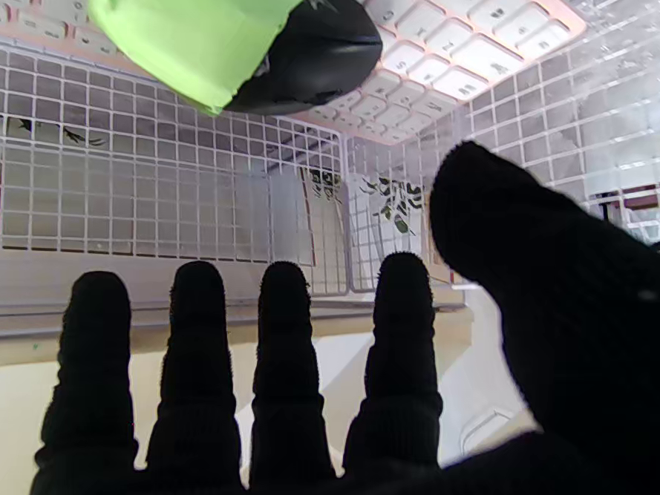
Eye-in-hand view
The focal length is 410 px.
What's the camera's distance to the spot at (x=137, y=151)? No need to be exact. Somewhere near 41 cm.
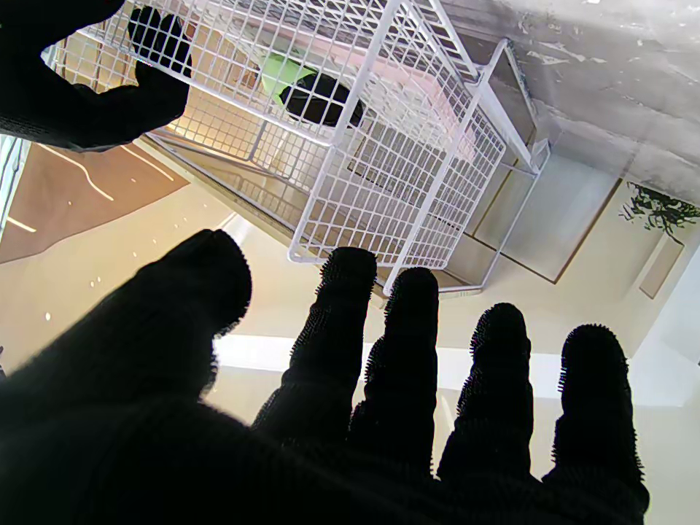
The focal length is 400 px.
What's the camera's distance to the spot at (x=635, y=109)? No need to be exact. Somewhere near 23 cm.
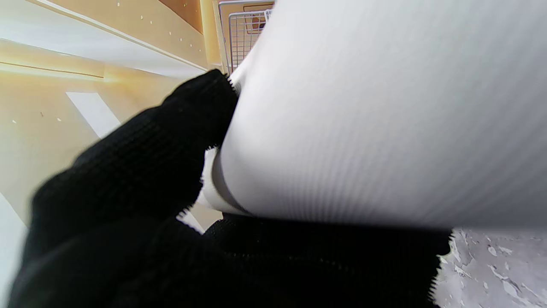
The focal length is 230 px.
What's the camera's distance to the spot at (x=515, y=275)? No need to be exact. Somewhere near 17 cm.
